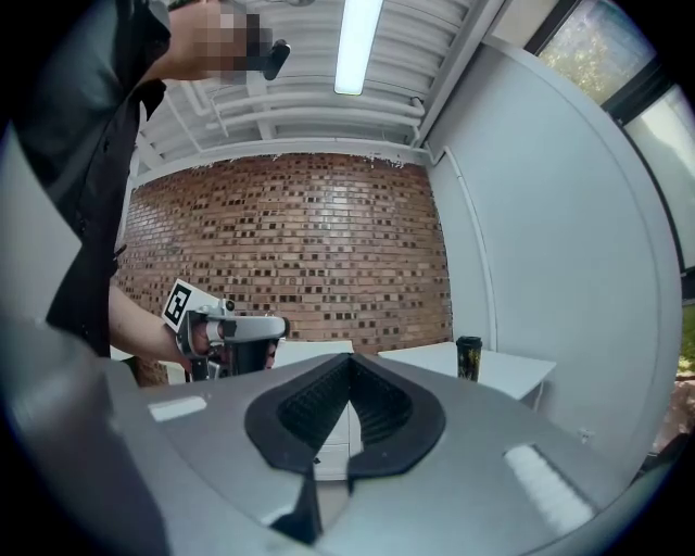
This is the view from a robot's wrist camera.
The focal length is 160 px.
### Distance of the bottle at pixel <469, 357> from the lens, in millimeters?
418 mm.

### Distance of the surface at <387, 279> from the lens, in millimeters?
1177 mm.

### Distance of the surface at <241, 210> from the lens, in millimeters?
1150 mm.

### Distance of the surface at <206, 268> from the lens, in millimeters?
1027 mm.

